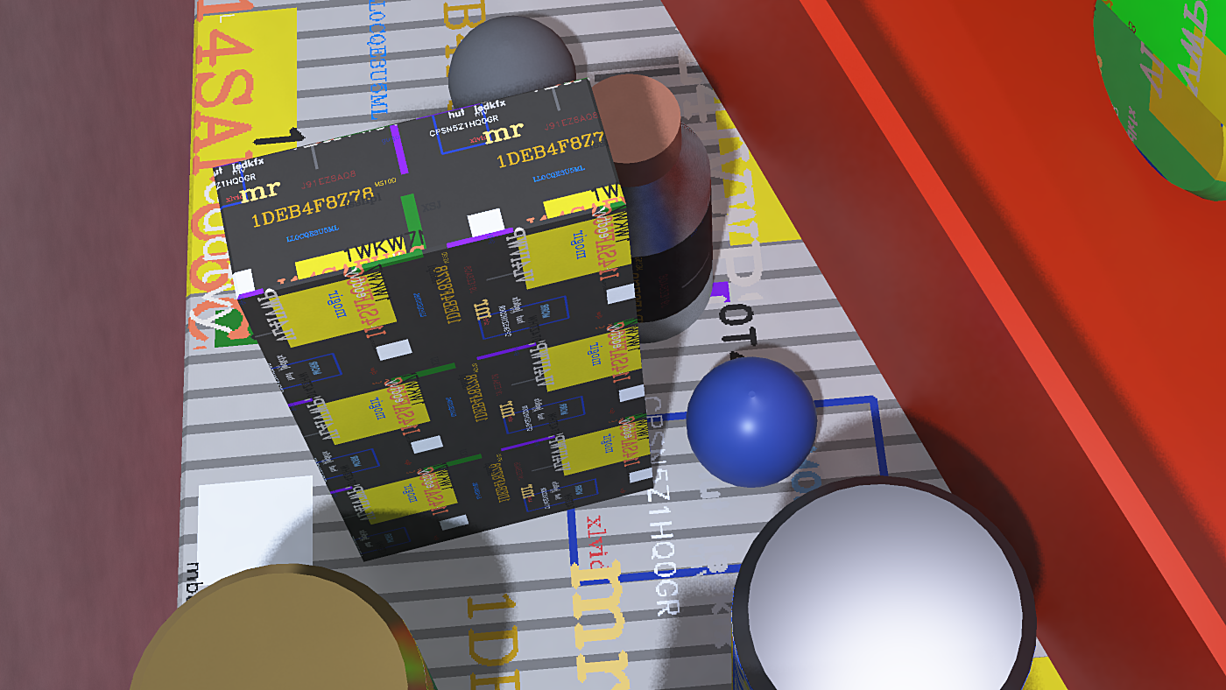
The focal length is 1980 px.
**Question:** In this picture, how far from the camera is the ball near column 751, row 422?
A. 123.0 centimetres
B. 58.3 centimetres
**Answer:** B. 58.3 centimetres

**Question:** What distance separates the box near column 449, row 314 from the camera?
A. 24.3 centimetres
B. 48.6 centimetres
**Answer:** B. 48.6 centimetres

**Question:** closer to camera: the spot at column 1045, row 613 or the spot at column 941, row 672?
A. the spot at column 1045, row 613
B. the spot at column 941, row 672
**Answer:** B. the spot at column 941, row 672

